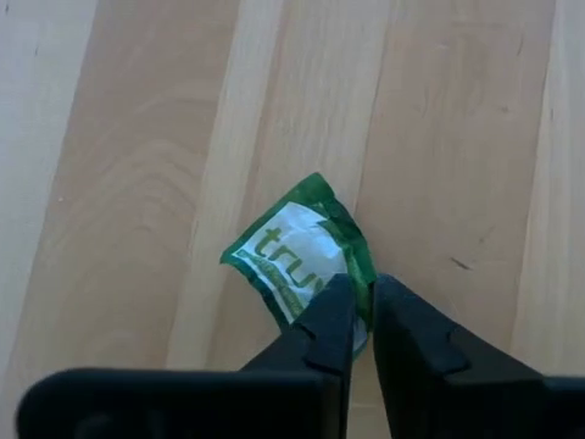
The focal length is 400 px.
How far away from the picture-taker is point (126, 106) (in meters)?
0.121

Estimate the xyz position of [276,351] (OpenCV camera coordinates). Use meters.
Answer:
(-0.003, 0.021, 0.064)

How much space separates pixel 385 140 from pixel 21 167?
110mm

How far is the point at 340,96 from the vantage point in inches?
4.44

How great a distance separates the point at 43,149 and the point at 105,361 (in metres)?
0.066

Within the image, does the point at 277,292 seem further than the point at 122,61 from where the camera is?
No

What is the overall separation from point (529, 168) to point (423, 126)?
0.031 metres

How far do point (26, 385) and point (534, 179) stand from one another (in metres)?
0.152

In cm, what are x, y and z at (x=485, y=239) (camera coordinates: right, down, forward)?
(5.2, 0.5, 10.3)

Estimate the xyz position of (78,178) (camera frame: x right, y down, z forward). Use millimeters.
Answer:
(-64, -12, 121)

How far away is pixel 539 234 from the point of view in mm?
101

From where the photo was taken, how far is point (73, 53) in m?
0.126

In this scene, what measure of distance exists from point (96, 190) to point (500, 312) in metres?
0.118

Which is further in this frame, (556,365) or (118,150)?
(118,150)

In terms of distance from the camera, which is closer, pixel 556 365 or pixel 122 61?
pixel 556 365

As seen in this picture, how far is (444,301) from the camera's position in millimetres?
102

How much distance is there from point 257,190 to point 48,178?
0.065 m

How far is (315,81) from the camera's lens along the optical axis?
0.375 ft

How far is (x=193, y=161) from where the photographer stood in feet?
0.381

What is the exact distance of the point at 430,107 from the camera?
10.9 centimetres

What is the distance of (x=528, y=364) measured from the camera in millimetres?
97
